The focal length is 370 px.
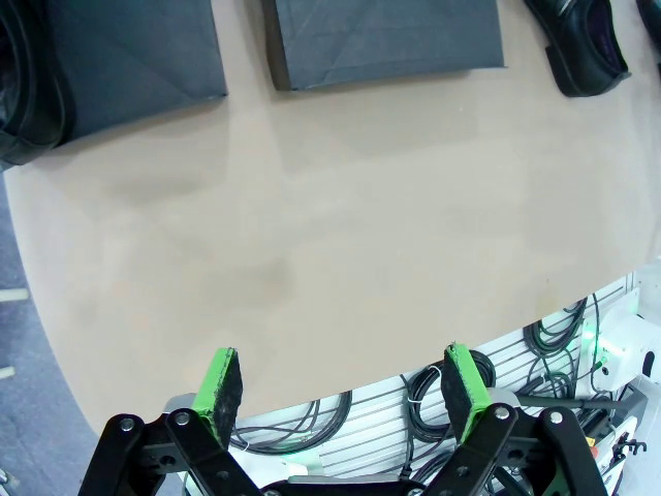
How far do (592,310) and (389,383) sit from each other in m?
0.484

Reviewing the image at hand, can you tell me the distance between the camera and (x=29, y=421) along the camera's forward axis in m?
1.123

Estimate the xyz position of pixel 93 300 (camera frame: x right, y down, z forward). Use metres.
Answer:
(-0.238, 0.048, 0.321)

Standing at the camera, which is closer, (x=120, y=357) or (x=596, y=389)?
(x=120, y=357)

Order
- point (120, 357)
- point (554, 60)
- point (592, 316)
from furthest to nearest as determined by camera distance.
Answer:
point (592, 316), point (554, 60), point (120, 357)

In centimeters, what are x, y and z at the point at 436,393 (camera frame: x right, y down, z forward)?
(18.3, 24.3, 59.4)

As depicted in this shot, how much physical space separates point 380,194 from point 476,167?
0.390 ft

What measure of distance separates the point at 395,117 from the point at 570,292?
0.351 meters

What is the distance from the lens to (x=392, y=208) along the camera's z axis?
1.217 ft

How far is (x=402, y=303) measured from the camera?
15.41 inches

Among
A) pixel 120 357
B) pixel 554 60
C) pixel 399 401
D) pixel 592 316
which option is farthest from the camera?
pixel 592 316

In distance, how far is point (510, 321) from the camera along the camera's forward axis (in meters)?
0.432

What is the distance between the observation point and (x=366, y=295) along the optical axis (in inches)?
15.00

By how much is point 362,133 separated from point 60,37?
0.951 feet

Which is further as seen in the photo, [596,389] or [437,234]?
[596,389]

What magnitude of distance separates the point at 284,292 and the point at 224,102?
0.191 m

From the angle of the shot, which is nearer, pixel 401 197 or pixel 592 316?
pixel 401 197

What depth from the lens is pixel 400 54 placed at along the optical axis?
0.282m

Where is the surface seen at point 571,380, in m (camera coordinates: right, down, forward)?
(0.547, 0.291, 0.684)

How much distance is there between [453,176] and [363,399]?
0.376 m

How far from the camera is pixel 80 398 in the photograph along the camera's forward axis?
33.3cm

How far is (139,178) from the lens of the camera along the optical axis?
1.028ft

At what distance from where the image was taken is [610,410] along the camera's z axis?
2.423 ft
